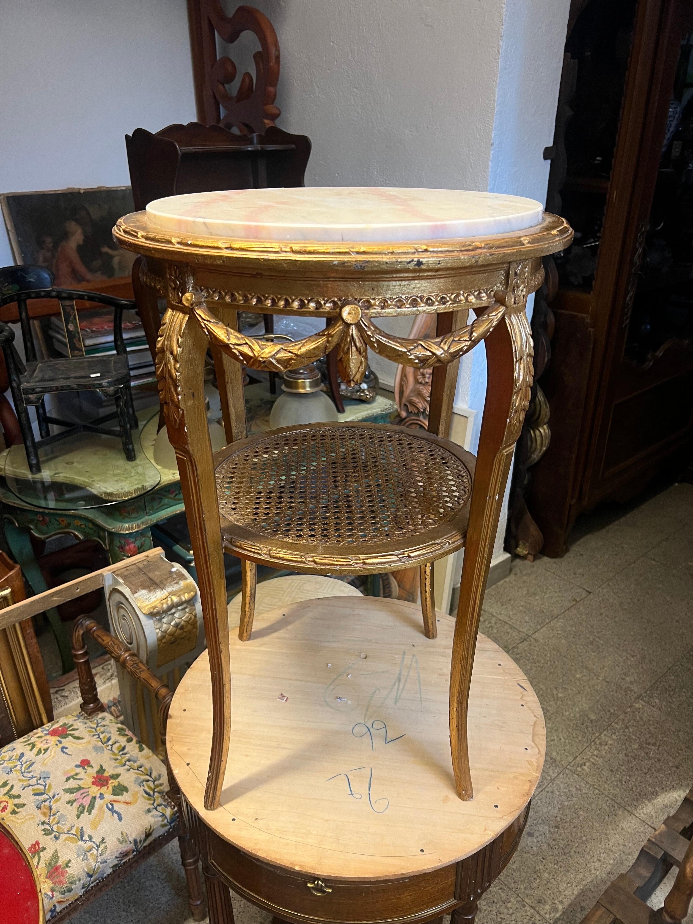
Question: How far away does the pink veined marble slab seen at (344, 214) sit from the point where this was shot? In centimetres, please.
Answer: About 88.7 centimeters from the camera.

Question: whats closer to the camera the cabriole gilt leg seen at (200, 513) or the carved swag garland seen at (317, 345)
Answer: The carved swag garland, it seems.

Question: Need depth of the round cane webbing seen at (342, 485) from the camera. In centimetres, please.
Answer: About 119.5 centimeters from the camera.

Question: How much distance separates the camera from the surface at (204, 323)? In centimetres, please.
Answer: The surface at (204, 323) sits about 89.0 centimeters away.

